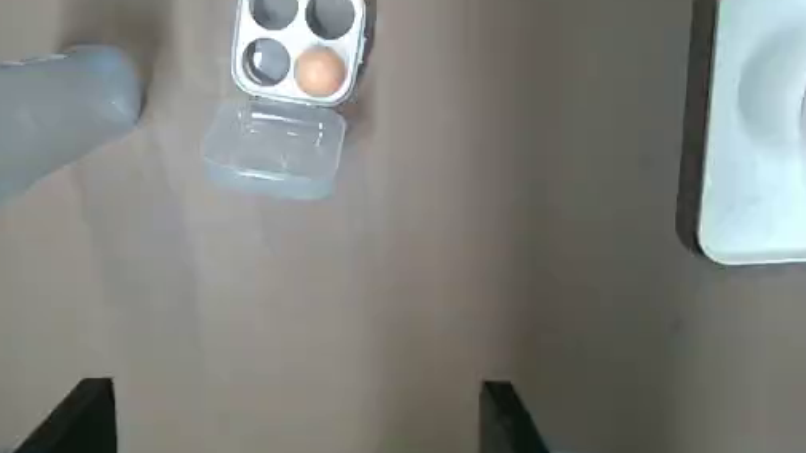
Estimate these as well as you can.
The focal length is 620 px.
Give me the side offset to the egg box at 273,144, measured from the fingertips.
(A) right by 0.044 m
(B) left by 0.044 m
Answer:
B
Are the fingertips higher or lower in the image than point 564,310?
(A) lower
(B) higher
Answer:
A
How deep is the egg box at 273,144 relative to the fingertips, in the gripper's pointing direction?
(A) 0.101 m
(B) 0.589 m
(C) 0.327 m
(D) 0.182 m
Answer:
C
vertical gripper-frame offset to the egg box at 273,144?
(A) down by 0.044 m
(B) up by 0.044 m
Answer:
B
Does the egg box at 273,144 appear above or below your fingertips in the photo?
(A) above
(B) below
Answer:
A
